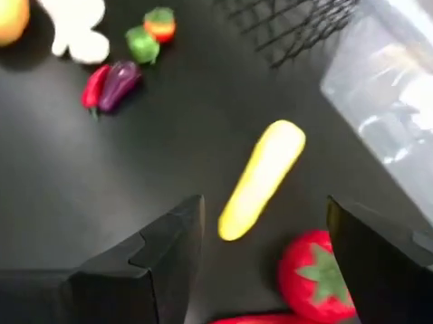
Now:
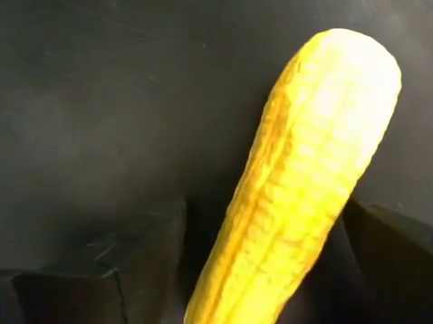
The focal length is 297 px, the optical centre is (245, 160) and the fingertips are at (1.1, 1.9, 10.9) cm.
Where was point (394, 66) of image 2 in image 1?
[301, 134]
